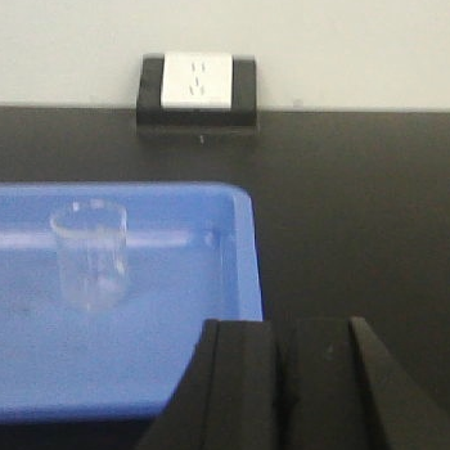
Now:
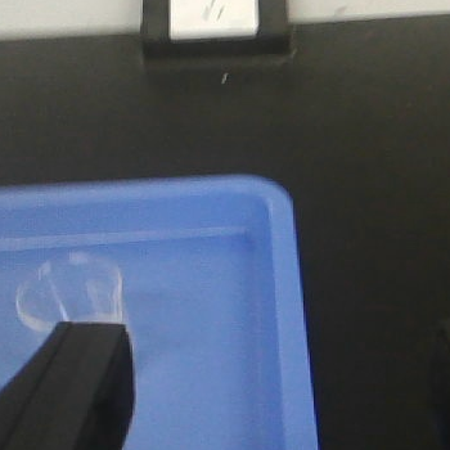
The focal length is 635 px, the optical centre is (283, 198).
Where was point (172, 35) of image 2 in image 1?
[163, 104]
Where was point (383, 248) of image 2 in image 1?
[320, 243]
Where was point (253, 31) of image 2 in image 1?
[229, 105]
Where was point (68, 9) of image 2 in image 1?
[77, 88]
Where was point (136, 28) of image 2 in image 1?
[132, 105]
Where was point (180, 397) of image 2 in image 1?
[161, 318]
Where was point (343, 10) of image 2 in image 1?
[300, 102]
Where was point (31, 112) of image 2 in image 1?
[44, 152]
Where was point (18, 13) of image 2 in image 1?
[35, 88]
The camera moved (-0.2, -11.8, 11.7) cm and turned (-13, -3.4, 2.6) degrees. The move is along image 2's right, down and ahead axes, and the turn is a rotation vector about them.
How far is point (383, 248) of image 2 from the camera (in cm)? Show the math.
Same point in image 1: (320, 243)
Lens distortion: small
With the camera's turn undone = (320, 243) rotated by (13, 3.4, -2.6) degrees = (357, 95)
Shift in y = 95 - 248 = -153 px
Pixels from centre = 95 - 198 = -103 px
Depth = (focal length * move down - pixels from centre * move ahead) / shift = (635 * (-11.8) - (-103) * 11.7) / (-153) = (-7493 - (-1205.1)) / (-153) = -6287.9 / (-153) = 41.1 cm
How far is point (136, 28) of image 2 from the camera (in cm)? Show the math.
Same point in image 1: (132, 105)
Lens distortion: small
With the camera's turn undone = (132, 105) rotated by (13, 3.4, -2.6) degrees = (156, -41)
Shift in y = -41 - 28 = -69 px
Pixels from centre = -41 - 198 = -239 px
Depth = (focal length * move down - pixels from centre * move ahead) / shift = (635 * (-11.8) - (-239) * 11.7) / (-69) = (-7493 - (-2796.3)) / (-69) = -4696.7 / (-69) = 68.1 cm
